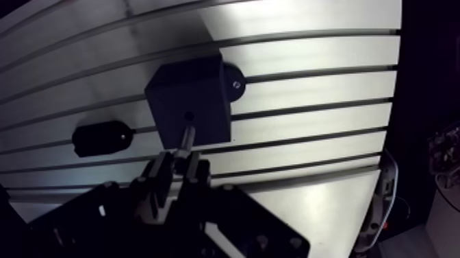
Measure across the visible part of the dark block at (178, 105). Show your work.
Real size ≈ 7.5 cm
Endpoints: (151, 110), (226, 97)
Size in pixels = √((226 - 151)² + (110 - 97)²) = 76 px
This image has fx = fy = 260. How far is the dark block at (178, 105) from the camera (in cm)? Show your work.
Depth = focal length × real size / size in pixels = 260 × 7.5 / 76 = 25.7 cm
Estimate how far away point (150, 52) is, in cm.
28.9
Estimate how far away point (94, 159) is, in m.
0.387
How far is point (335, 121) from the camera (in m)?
0.344
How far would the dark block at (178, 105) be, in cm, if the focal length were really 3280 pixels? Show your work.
Depth = focal length × real size / size in pixels = 3280 × 7.5 / 76 = 323.7 cm
